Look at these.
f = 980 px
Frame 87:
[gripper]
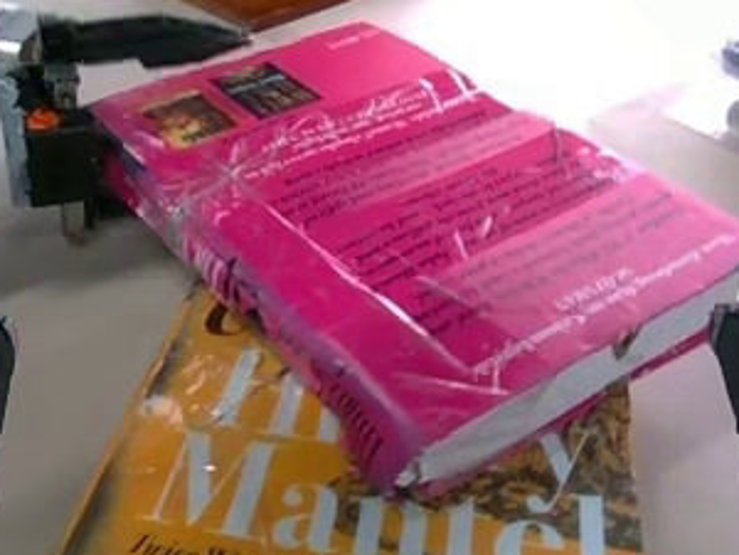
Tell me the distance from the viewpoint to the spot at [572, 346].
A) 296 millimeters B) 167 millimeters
A)
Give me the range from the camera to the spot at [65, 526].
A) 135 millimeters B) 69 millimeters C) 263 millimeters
C)
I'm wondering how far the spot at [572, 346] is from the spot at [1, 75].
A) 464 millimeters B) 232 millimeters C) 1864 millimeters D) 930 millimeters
B)
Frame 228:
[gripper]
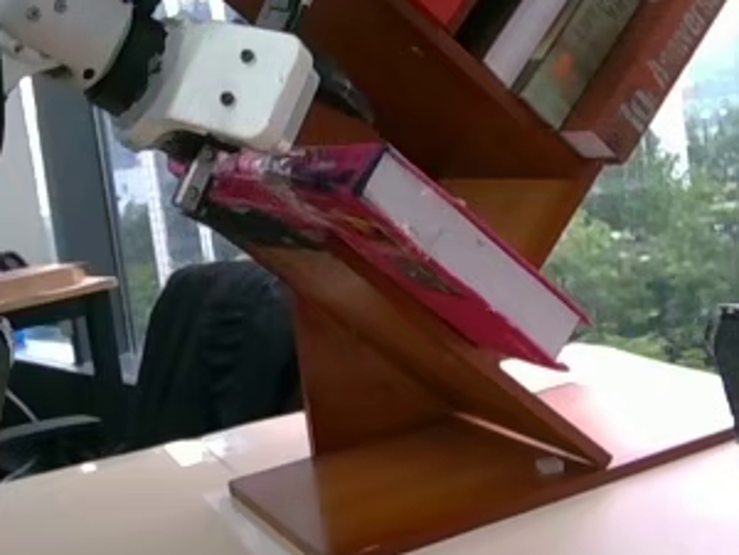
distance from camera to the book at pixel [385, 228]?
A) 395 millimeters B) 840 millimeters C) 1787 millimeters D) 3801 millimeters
A)
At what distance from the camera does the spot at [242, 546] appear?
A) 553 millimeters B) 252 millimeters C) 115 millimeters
A)
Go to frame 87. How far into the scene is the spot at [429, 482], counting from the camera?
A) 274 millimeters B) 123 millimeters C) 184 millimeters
A)
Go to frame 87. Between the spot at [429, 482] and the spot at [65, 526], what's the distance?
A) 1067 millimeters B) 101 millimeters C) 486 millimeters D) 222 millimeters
B)
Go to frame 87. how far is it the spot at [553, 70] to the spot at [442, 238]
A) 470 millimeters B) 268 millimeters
B)
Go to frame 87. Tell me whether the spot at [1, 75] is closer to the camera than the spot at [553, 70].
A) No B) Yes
B)
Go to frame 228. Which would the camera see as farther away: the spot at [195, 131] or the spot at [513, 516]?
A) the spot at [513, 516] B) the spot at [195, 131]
A)
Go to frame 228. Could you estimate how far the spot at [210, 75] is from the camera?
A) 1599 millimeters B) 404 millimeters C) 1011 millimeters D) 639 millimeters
B)
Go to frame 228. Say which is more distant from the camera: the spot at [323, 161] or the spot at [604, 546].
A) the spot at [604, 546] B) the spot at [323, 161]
A)
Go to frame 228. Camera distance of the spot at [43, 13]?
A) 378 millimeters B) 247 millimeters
A)
